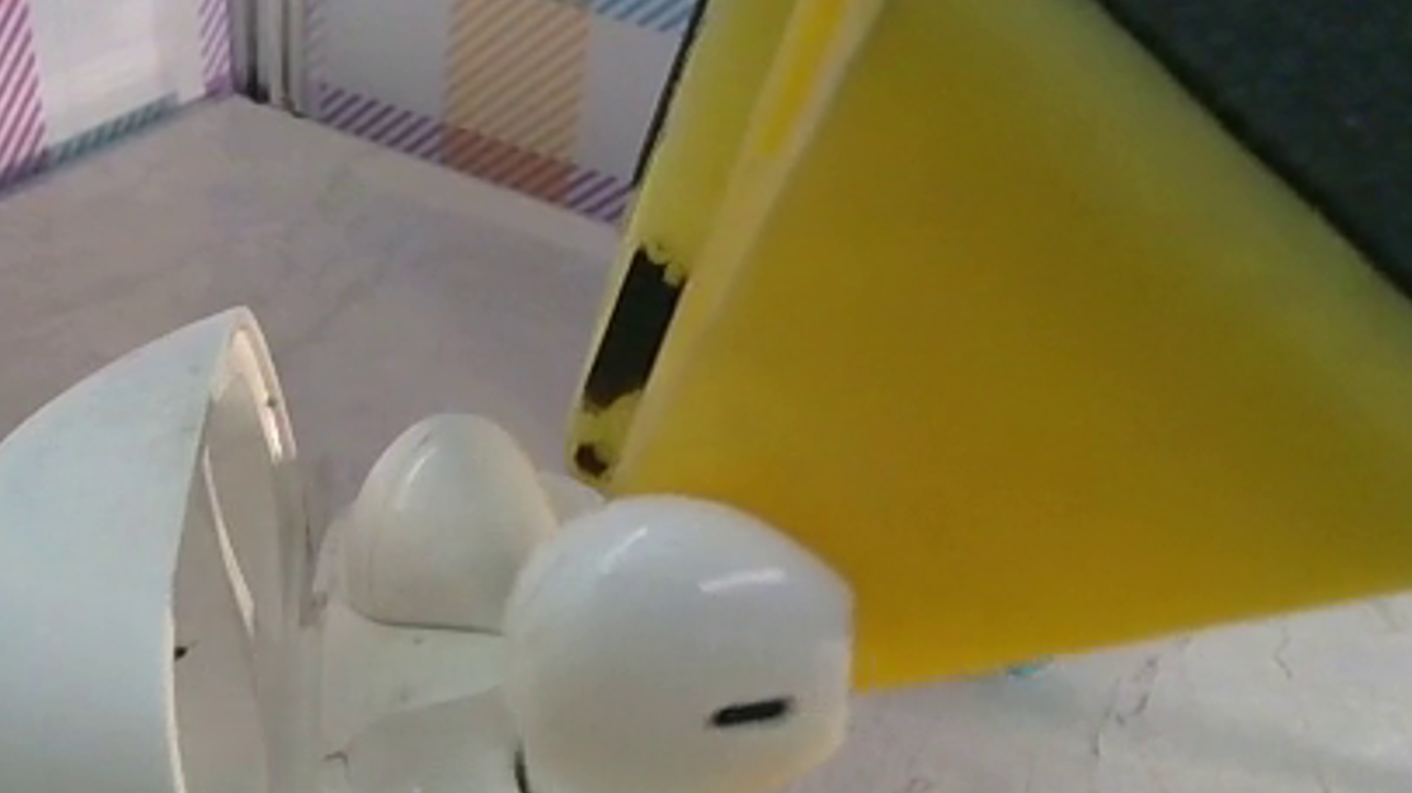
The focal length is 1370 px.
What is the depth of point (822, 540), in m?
0.064
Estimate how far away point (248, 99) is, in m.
0.781
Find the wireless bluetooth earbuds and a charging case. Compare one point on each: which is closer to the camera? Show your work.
Wireless bluetooth earbuds: pixel (443, 516), depth: about 7.9 cm
Charging case: pixel (102, 655), depth: about 5.6 cm
Comparison: 5.6 < 7.9
Answer: charging case
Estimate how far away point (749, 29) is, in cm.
11.6
